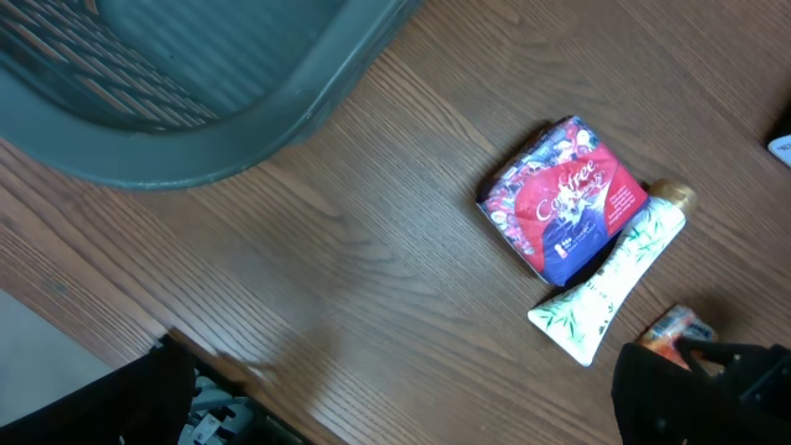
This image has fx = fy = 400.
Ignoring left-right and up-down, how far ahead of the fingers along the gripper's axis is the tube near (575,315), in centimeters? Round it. 25
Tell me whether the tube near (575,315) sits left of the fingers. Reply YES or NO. NO.
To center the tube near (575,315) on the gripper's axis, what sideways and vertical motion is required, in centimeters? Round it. right by 18 and down by 19
